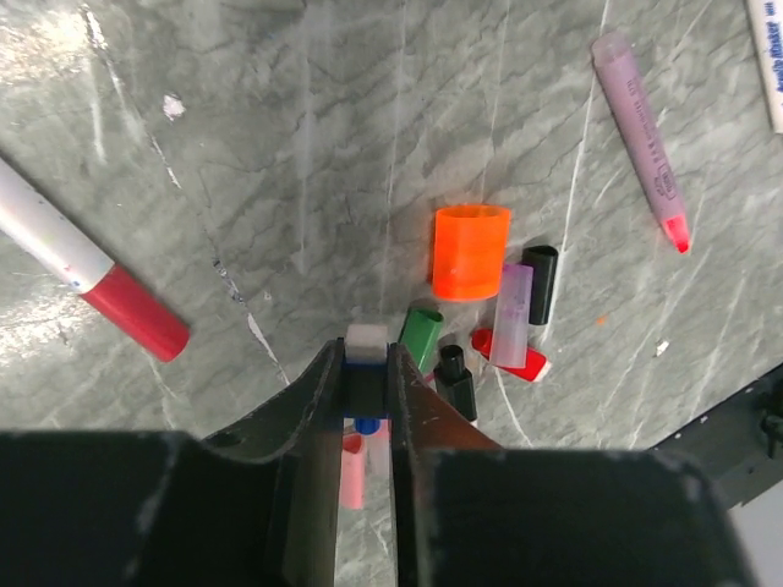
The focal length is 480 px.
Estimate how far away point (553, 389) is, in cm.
22.7
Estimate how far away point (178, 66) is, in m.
0.122
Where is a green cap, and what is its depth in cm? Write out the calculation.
Pixel: (422, 324)
Opposite edges: (401, 331), (436, 343)
Span in pixels = sqrt((436 - 401)**2 + (343 - 331)**2) = 37 px
Real span ~ 1.3 cm
Distance = focal length * real span / span in pixels = 480 * 1.3 / 37 = 16.9 cm
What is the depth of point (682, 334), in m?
0.249
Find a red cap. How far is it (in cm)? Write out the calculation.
Pixel: (120, 299)
Opposite edges: (101, 281), (179, 352)
Span in pixels = sqrt((179 - 101)**2 + (352 - 281)**2) = 105 px
Real span ~ 2.9 cm
Distance = focal length * real span / span in pixels = 480 * 2.9 / 105 = 13.3 cm
